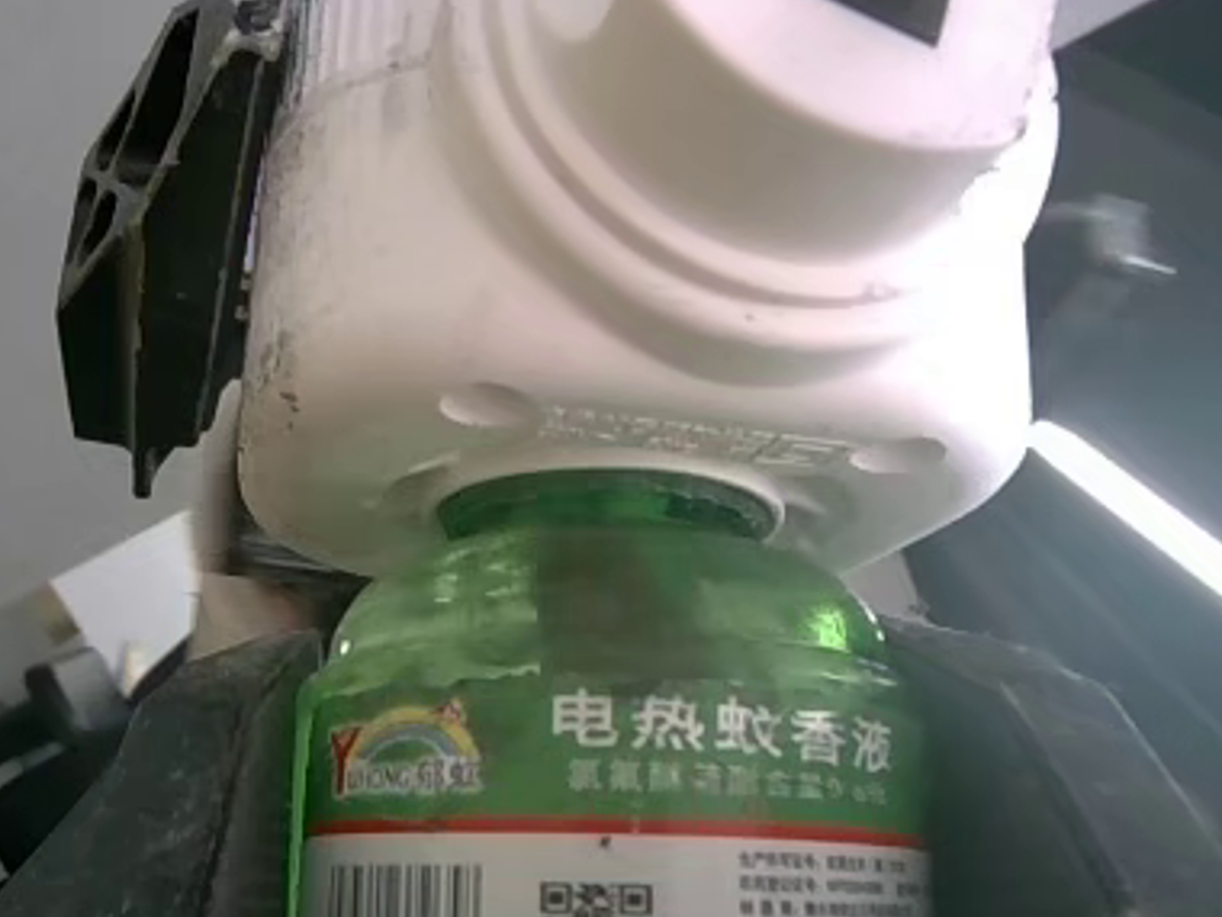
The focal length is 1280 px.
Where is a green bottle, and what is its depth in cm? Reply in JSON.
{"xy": [609, 867], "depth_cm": 7.2}
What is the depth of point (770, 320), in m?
0.076
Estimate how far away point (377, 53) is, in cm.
8.8
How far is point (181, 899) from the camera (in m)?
0.066
